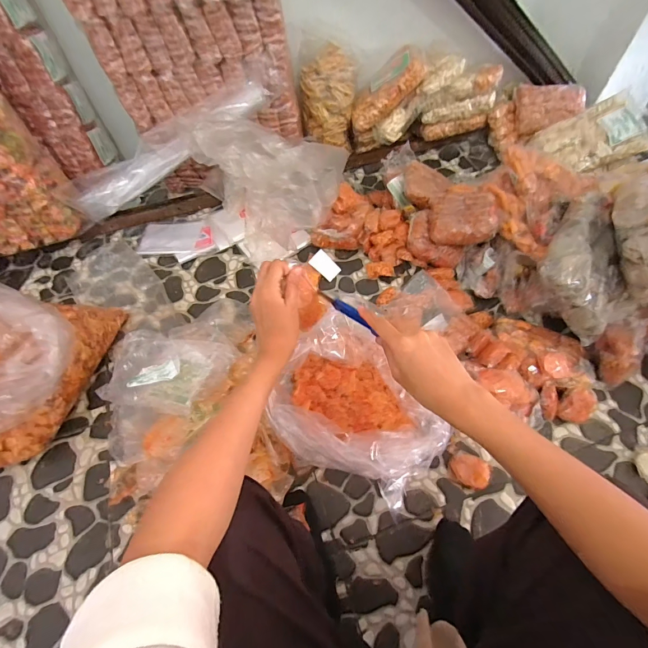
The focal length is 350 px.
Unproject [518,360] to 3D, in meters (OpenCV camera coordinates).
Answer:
(0.407, 0.076, 0.727)

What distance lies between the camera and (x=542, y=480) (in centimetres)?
28.4

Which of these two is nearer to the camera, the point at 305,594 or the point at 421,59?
the point at 305,594

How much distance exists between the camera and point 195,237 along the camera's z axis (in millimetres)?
986

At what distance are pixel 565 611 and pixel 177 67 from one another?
1.18 meters

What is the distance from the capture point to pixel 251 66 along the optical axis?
0.85 m

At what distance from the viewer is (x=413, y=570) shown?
0.61 metres

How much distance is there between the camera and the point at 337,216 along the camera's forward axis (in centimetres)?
90.6

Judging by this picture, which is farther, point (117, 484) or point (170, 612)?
point (117, 484)

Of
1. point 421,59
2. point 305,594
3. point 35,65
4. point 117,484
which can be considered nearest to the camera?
point 305,594

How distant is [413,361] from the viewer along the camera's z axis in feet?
1.11

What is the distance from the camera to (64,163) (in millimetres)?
952

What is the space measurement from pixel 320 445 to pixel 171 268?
65.9 centimetres

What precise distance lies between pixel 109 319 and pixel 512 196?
1.02 metres

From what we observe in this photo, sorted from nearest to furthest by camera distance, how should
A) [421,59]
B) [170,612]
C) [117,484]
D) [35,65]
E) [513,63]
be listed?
[170,612] < [117,484] < [35,65] < [421,59] < [513,63]

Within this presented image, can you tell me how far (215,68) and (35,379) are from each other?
79.8 cm

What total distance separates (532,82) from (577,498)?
4.119 ft

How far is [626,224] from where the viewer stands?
0.62 metres

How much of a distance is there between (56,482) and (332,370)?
603 mm

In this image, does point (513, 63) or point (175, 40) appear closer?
point (175, 40)

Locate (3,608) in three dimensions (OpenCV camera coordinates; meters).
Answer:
(-0.551, 0.488, 0.595)

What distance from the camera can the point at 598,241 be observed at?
0.68 meters

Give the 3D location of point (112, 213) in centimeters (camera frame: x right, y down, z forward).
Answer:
(-59.6, -31.1, 98.0)
